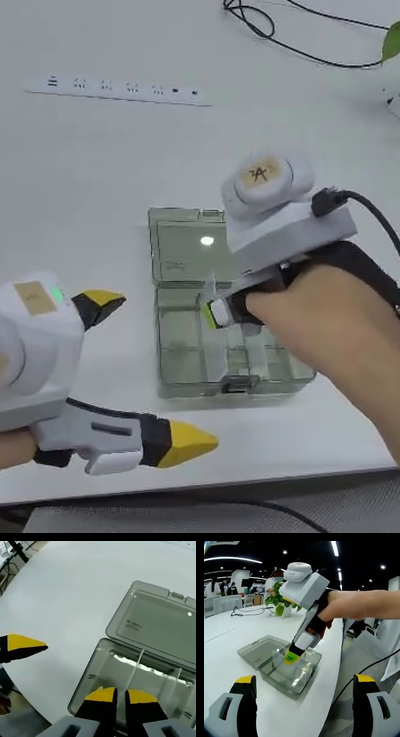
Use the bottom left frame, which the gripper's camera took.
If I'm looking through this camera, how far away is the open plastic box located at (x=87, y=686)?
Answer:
About 16.7 cm.
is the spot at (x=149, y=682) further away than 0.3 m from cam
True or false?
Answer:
False
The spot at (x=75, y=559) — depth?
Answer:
Looks like 32.5 cm.
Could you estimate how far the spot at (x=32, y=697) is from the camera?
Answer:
Estimated at 21.9 cm.
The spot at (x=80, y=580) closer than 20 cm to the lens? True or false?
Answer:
False
